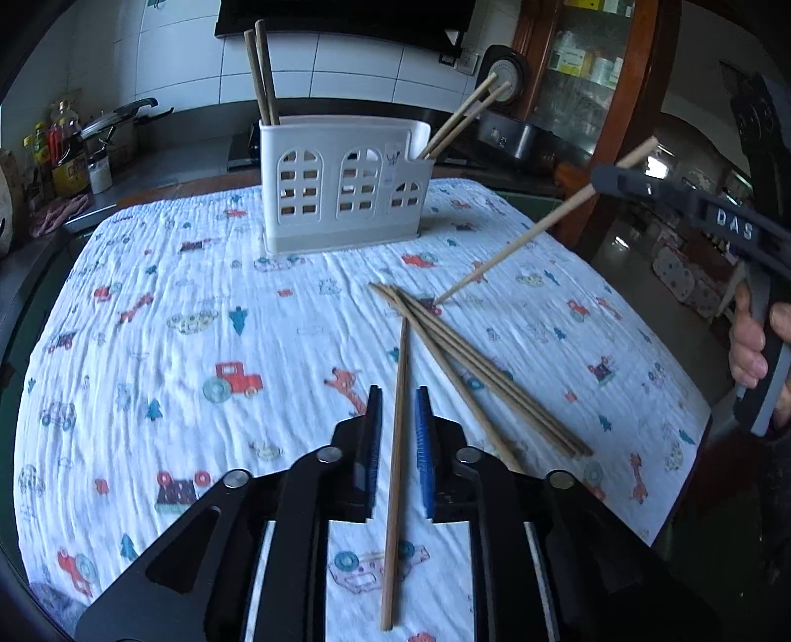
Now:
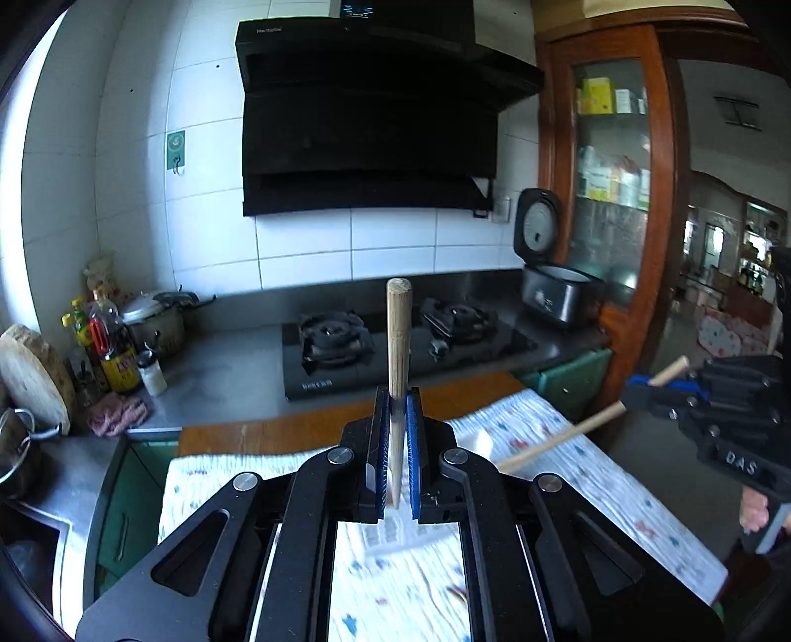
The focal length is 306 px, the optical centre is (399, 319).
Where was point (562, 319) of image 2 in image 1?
[516, 156]
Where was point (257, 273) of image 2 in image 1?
[217, 89]
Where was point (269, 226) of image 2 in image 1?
[236, 46]
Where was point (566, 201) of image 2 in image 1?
[536, 69]
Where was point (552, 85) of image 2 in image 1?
out of view
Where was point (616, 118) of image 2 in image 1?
[601, 15]
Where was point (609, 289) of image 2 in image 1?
[567, 151]
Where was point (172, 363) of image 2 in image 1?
[121, 171]
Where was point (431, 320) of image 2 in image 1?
hidden
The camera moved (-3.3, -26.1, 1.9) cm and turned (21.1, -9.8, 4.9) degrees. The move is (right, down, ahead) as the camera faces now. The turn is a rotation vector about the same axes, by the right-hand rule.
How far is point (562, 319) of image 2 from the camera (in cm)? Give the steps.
In image 1: (516, 156)
Lens distortion: too large to triangulate
Estimated depth ≈ 96.8 cm
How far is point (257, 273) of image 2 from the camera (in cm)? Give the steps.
In image 1: (217, 89)
Lens distortion: too large to triangulate
Estimated depth ≈ 96.8 cm
